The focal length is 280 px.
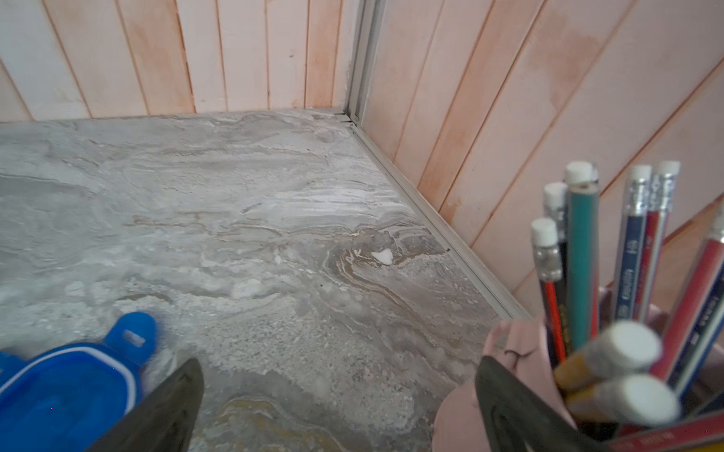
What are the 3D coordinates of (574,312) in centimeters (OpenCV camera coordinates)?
(7.2, 2.7, 10.2)

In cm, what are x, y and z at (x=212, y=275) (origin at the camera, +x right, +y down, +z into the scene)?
(-12.9, 3.9, 23.3)

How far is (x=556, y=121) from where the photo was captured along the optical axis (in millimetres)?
257

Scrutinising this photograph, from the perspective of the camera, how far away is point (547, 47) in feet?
0.83

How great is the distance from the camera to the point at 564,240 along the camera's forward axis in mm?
97

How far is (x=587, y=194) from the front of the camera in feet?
0.29

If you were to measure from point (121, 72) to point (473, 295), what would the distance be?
50.6cm

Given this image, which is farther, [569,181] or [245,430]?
[245,430]

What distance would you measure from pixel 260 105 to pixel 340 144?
0.16 meters

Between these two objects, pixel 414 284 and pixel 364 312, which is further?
pixel 414 284

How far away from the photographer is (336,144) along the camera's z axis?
42.5 centimetres

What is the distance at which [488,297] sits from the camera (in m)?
0.29

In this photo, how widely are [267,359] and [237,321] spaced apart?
0.04 meters

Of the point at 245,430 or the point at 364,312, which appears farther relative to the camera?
the point at 364,312

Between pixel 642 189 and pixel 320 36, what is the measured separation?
0.45 meters

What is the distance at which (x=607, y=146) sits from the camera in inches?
9.09

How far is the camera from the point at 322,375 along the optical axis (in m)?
0.20

